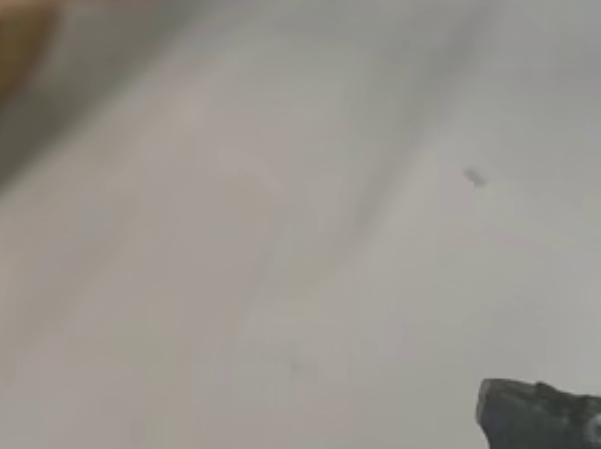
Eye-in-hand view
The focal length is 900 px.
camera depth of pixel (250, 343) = 237 mm
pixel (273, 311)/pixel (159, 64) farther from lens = pixel (159, 64)
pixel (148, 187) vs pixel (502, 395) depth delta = 183 mm
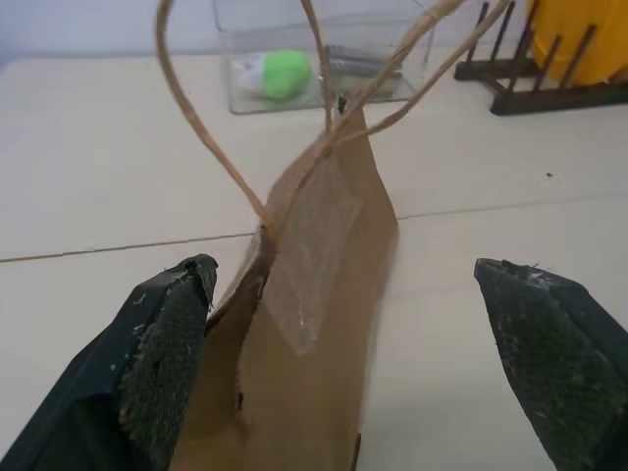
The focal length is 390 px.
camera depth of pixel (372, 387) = 228 mm
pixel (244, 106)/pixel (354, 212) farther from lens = pixel (244, 106)
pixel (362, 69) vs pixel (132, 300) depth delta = 375 mm
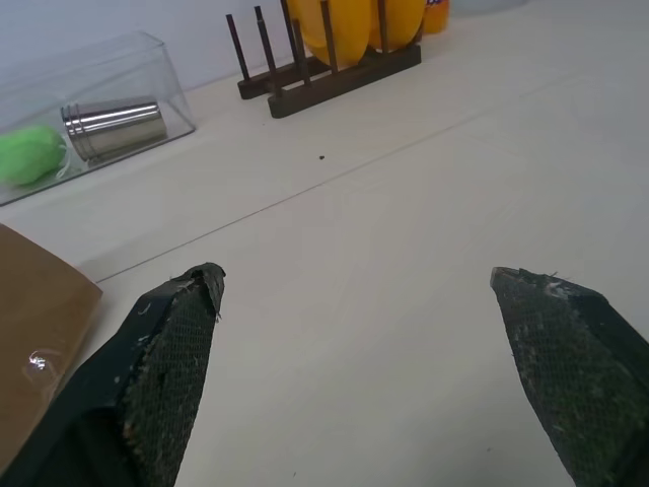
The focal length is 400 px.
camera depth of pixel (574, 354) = 70 mm
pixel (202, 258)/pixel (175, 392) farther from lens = pixel (202, 258)
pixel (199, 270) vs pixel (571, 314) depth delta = 24 mm
